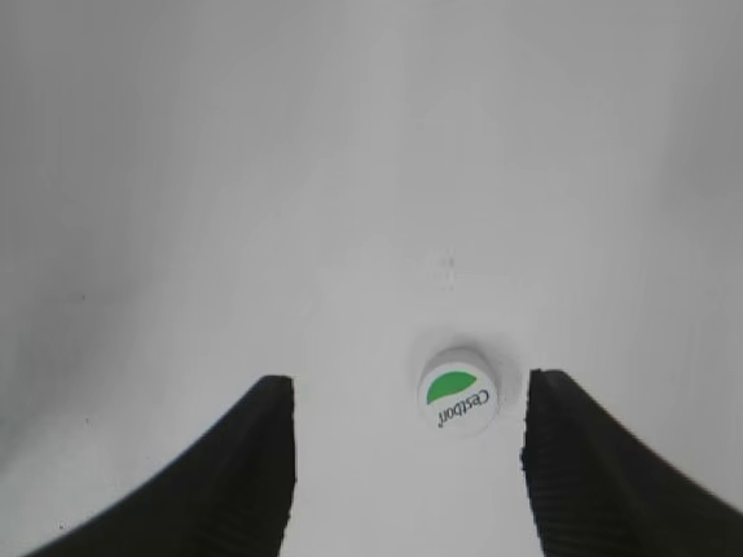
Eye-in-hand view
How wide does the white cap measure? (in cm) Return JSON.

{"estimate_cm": 3.0}

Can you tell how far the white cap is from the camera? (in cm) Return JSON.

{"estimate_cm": 24.1}

